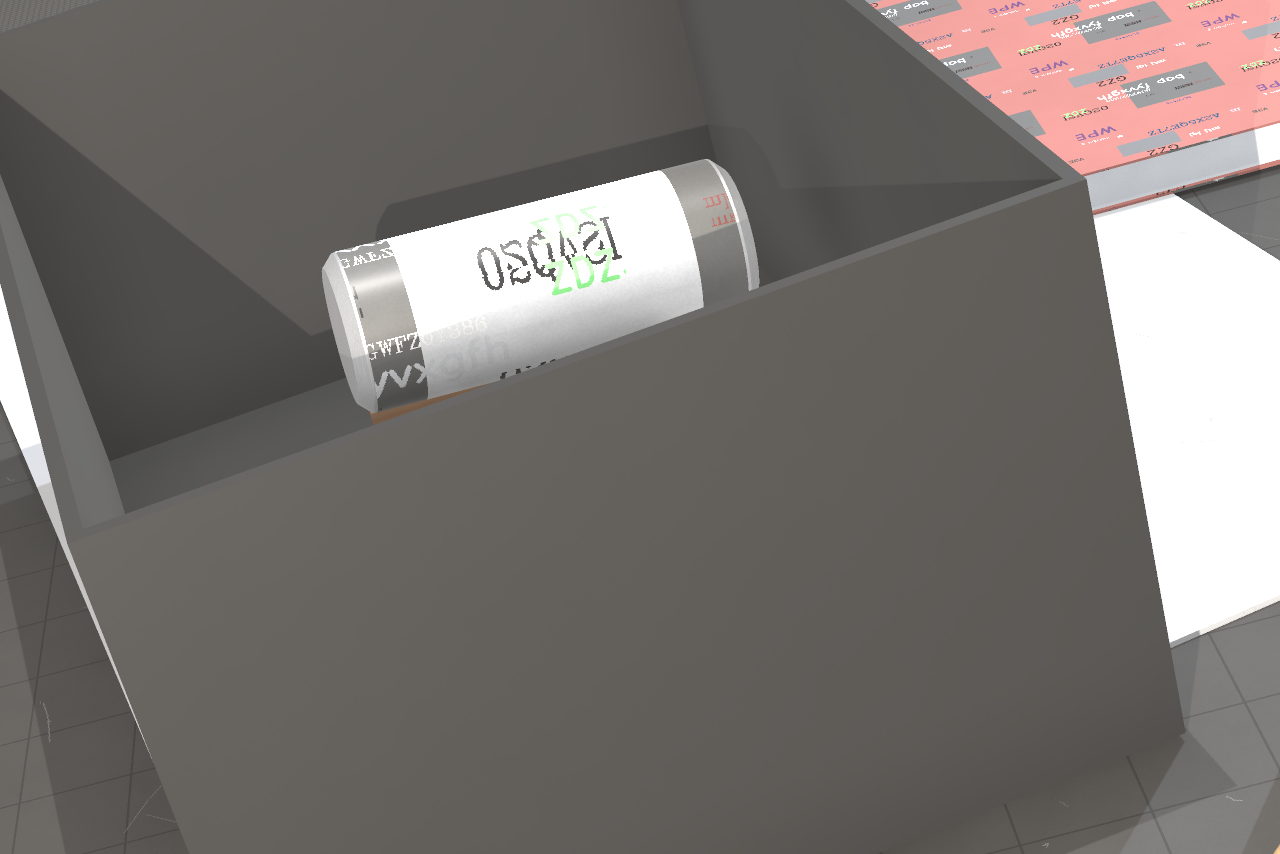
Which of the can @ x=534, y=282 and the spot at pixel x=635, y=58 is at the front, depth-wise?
the can @ x=534, y=282
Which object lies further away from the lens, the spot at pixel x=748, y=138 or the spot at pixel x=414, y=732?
the spot at pixel x=748, y=138
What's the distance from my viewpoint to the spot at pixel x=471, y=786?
0.734 metres
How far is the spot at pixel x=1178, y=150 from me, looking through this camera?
1.062 metres
